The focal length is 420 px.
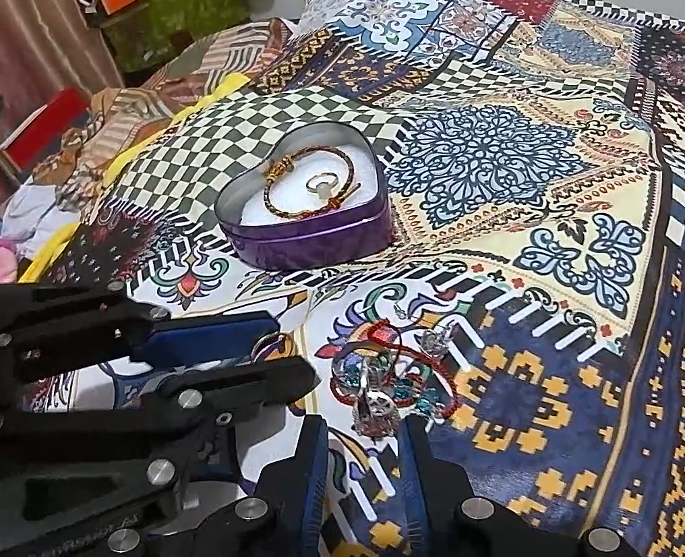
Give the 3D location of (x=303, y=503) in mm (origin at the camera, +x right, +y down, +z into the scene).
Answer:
(-9, 47, 78)

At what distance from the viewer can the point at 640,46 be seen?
426 millimetres

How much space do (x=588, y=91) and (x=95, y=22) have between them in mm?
1745

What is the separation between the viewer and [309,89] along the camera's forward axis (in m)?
0.362

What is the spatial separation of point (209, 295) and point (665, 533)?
24.1 cm

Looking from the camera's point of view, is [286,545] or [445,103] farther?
[445,103]

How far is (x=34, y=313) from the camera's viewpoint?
11.5 cm

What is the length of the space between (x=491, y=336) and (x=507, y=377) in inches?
0.62

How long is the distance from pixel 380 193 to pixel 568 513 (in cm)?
16.1

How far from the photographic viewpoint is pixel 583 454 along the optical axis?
0.103 metres

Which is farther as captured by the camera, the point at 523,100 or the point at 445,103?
the point at 445,103

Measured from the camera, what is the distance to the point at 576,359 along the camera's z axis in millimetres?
132

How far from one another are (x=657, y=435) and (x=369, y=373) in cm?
10.4

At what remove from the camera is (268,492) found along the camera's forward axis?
8.3 cm

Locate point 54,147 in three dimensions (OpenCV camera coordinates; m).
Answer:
(-0.752, -0.368, 0.868)

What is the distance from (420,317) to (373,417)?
0.136 ft

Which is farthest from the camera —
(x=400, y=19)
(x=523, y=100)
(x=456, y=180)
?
(x=400, y=19)

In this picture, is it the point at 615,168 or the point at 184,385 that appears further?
the point at 615,168

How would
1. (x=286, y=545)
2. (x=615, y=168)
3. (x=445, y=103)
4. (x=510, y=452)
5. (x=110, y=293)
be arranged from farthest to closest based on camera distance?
(x=445, y=103), (x=615, y=168), (x=110, y=293), (x=510, y=452), (x=286, y=545)

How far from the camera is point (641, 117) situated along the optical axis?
0.252m

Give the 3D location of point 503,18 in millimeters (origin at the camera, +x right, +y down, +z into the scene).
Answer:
(210, -361, 456)

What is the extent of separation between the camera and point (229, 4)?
1.367 metres

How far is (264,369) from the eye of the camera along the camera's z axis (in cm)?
13.2
